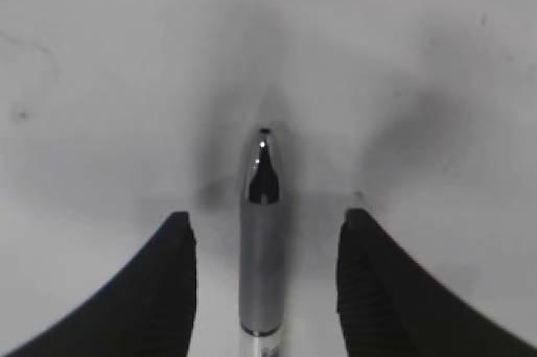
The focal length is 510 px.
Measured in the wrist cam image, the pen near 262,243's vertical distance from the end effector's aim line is 0.4 cm down.
